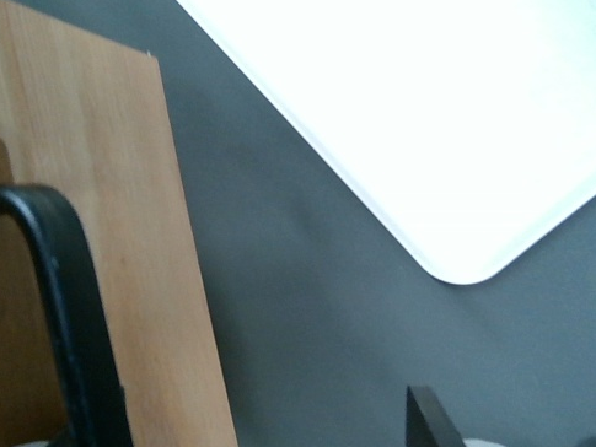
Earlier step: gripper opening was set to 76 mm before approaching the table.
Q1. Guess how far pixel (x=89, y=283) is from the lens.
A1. Approximately 12 cm.

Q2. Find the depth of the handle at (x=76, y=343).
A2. Approximately 11 cm.

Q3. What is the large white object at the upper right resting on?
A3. The dark grey surface

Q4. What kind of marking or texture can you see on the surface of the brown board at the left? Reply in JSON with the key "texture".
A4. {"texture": "wood grain"}

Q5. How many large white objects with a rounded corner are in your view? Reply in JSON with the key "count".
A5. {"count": 1}

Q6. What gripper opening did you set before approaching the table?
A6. The gripper opening was set to 76 mm.

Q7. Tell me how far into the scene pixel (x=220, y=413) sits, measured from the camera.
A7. Approximately 21 cm.

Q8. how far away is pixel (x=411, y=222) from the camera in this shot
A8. Approximately 35 cm.

